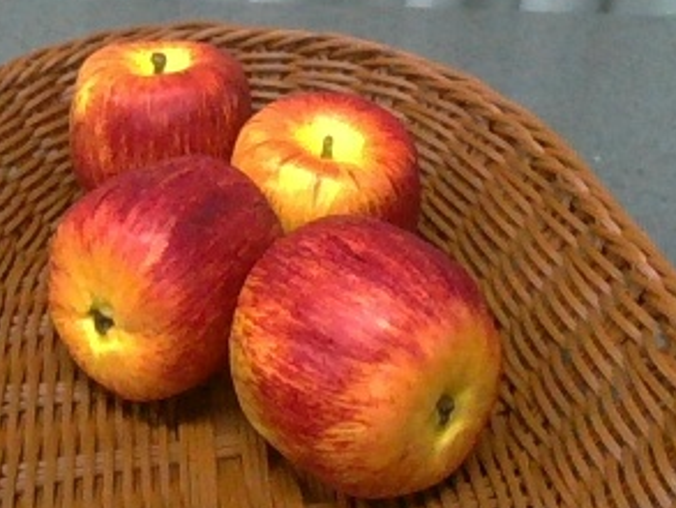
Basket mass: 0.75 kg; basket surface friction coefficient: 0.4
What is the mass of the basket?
0.75 kg
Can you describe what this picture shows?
Four red and yellow apples sit together in a brown wicker basket, with a grey surface behind it.
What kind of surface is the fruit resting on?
The fruit is resting on a brown woven wicker basket.
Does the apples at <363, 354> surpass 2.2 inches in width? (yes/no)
yes
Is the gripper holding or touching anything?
No gripper is visible in the photo, and nothing is seen being held.
